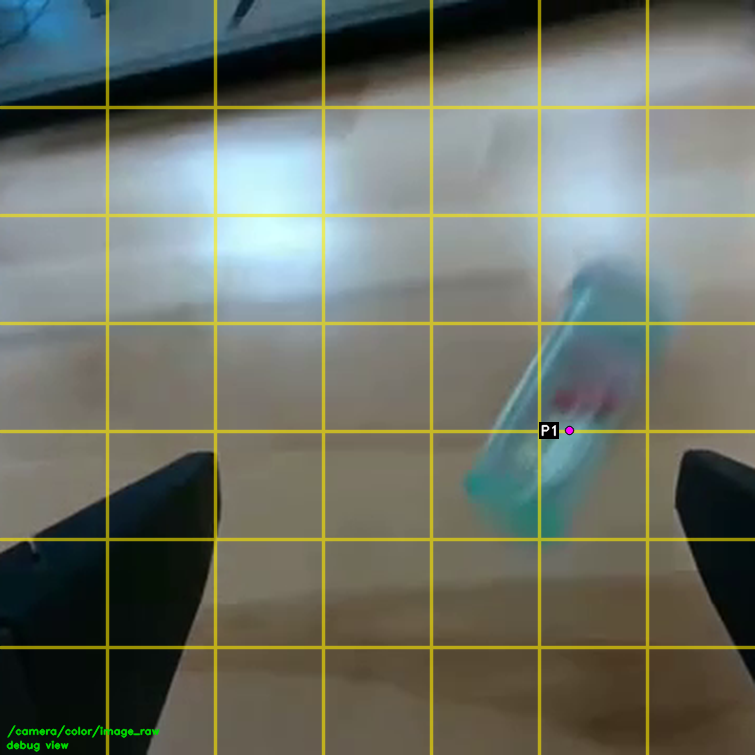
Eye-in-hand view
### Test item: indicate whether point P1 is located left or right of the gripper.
Right!

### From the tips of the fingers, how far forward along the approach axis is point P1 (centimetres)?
That'd be 4.4 cm.

